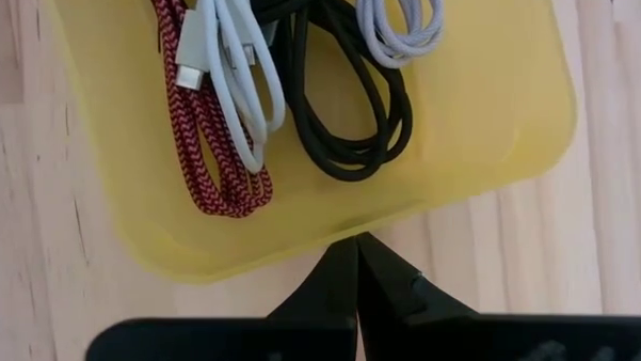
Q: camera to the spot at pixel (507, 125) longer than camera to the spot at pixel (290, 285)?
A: Yep
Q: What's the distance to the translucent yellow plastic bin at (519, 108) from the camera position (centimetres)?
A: 17.9
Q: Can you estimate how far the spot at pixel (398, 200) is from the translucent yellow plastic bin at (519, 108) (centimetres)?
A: 8.4
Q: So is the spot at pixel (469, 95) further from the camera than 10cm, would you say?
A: Yep
